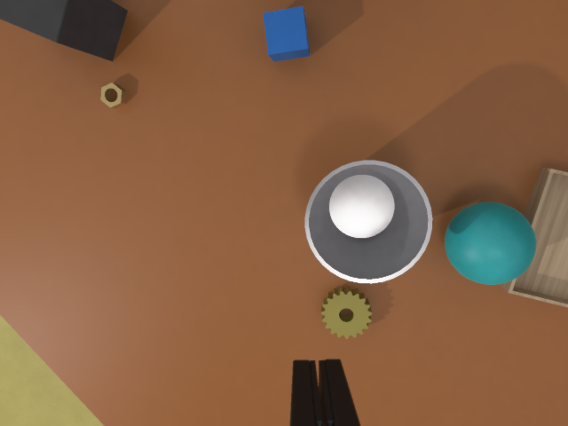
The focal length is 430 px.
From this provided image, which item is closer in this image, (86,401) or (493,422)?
(493,422)

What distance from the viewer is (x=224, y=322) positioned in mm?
423

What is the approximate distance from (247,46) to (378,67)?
0.115 m

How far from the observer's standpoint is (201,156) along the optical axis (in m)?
0.397

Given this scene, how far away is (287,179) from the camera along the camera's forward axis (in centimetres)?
39.1

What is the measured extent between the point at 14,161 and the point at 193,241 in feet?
0.637

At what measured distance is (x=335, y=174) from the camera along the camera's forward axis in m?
0.308

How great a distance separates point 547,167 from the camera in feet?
1.190

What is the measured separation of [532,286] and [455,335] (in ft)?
0.262

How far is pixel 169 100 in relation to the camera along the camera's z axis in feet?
1.285

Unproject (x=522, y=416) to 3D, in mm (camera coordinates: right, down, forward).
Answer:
(224, 192, 403)

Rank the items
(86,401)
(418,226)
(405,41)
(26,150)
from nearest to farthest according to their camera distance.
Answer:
1. (418,226)
2. (405,41)
3. (26,150)
4. (86,401)

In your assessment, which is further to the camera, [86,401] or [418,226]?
[86,401]

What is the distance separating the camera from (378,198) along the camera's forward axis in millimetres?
380

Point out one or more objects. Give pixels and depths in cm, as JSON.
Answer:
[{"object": "cube", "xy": [287, 34], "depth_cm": 33.9}, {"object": "cup", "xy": [368, 221], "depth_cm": 38.5}, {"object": "ball", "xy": [490, 243], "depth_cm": 31.6}, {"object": "gear", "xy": [348, 321], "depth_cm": 39.3}, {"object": "nut", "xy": [107, 95], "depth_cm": 39.3}, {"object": "box", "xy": [70, 22], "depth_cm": 31.8}]

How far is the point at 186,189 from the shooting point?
404 mm

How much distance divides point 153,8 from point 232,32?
74 mm

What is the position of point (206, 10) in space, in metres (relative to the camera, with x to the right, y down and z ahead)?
(-0.068, -0.177, 0.374)
